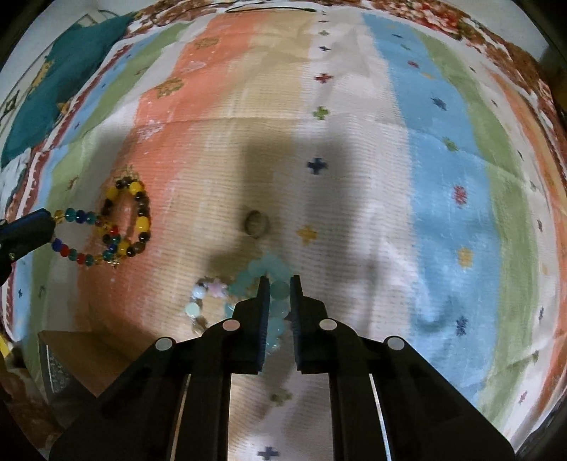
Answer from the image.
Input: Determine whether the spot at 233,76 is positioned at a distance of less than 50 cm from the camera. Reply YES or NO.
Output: YES
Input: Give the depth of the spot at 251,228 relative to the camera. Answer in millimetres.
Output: 157 mm
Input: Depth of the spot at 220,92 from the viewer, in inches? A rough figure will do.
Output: 8 in
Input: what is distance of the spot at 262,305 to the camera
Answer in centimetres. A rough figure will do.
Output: 9 cm
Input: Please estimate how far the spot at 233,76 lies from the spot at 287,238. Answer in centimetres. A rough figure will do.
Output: 20 cm
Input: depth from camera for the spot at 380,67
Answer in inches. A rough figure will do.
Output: 7 in
